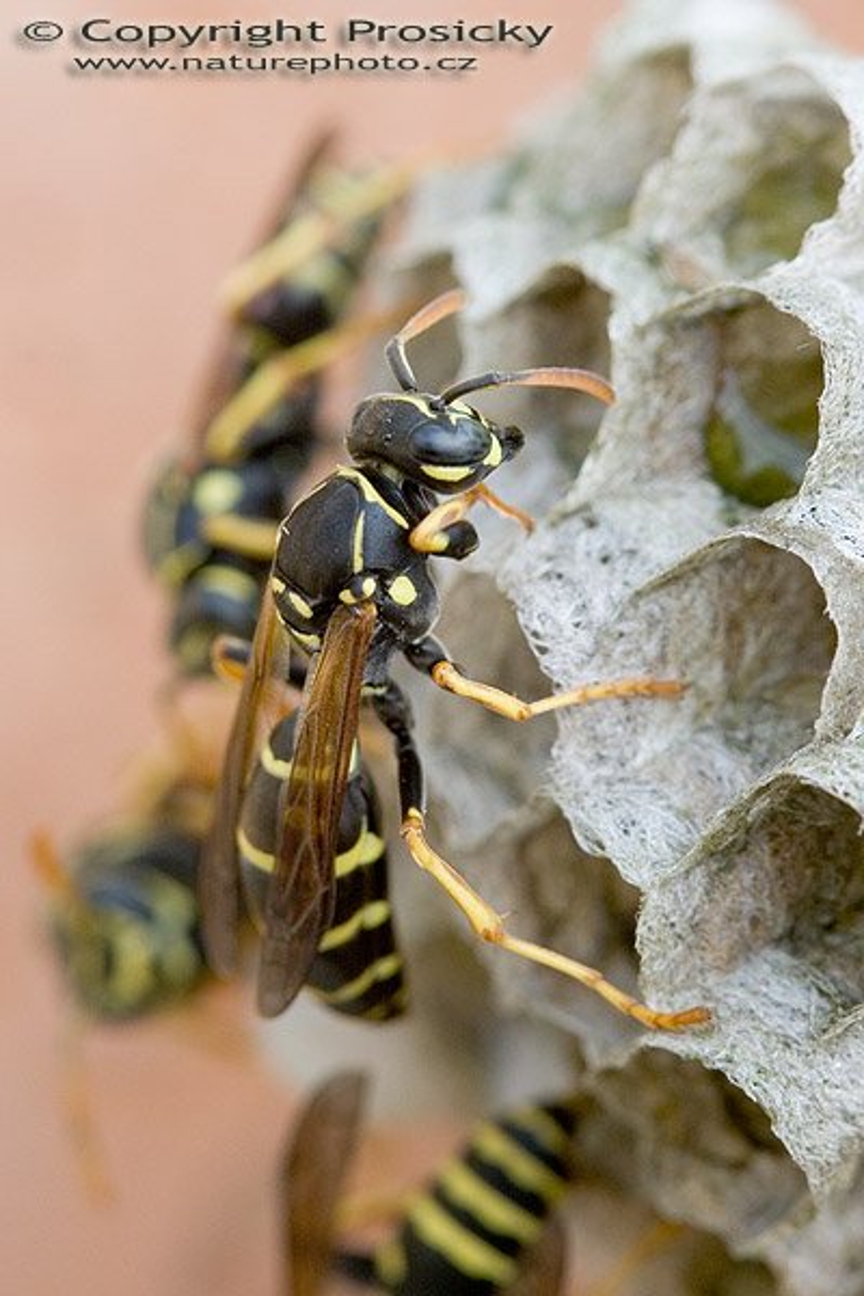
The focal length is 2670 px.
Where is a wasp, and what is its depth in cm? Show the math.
Position in the image: (351, 659)
Edge pixels: (279, 1009), (454, 290)
Span in pixels = √((454 − 279)² + (1009 − 290)²) = 740 px
Actual span ≈ 1.8 cm
Distance = focal length × actual span ÷ span in pixels = 2670 × 1.8 ÷ 740 = 6.5 cm
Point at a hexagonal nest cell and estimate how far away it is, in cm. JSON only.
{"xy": [763, 405], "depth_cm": 6.5}
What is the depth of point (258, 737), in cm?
7.0
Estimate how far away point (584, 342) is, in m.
0.068
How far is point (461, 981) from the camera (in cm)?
7.9
